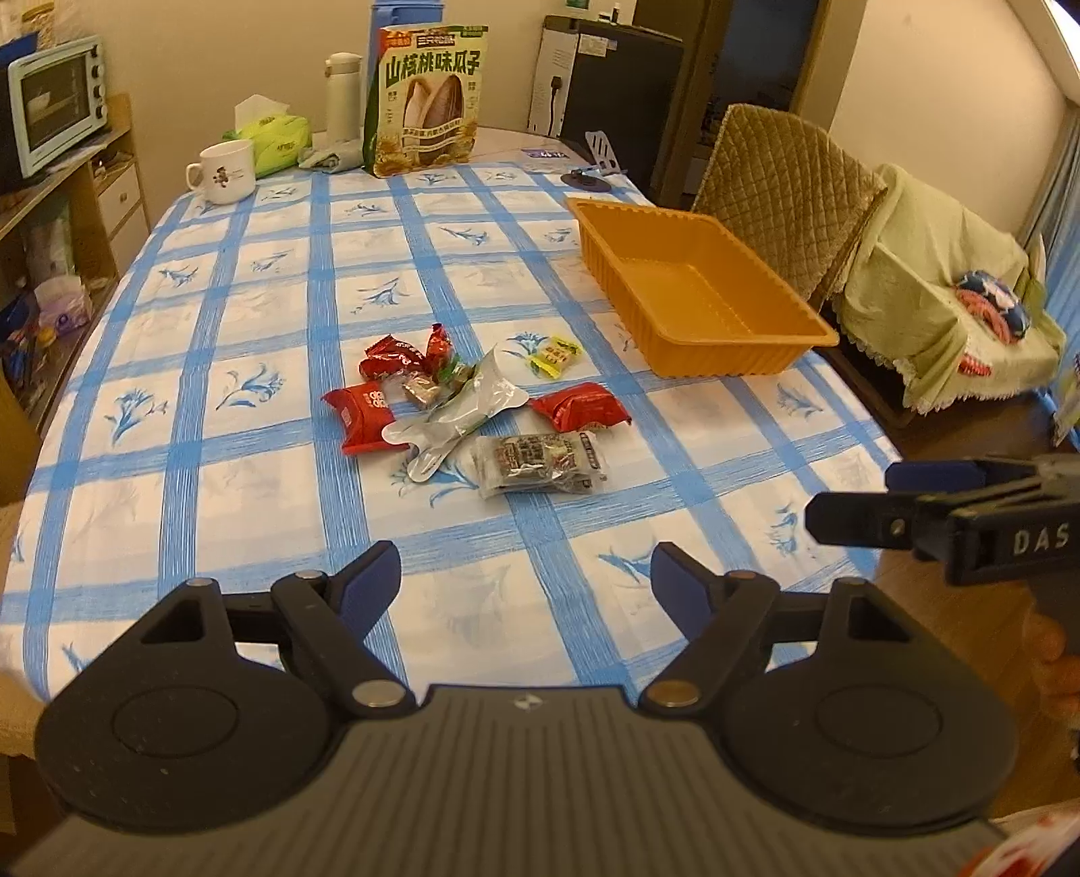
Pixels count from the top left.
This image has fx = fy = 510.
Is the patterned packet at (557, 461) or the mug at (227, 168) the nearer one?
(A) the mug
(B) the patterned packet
(B) the patterned packet
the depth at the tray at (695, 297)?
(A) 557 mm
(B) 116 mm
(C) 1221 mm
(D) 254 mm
(A) 557 mm
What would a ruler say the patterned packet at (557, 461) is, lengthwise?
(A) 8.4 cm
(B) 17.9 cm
(A) 8.4 cm
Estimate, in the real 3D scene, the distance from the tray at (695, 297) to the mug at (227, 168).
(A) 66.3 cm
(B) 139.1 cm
(A) 66.3 cm
